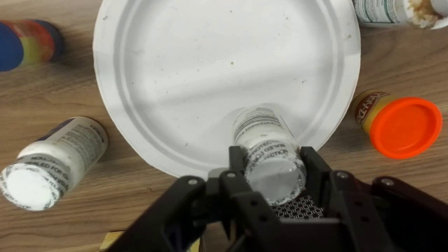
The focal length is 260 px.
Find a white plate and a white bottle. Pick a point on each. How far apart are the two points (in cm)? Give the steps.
White plate: pixel (200, 58), depth ≈ 22.6 cm
White bottle: pixel (53, 163), depth ≈ 18.1 cm
Difference across the image ≈ 13.1 cm
Depth difference = 22.6 - 18.1 = 4.5 cm
Total distance = sqrt(difference across the image^2 + depth difference^2) = sqrt(13.1^2 + 4.5^2) = 13.9 cm
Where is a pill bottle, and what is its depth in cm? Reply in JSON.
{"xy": [275, 170], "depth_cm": 15.6}
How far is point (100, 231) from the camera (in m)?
0.302
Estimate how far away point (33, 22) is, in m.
0.194
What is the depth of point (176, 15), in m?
0.211
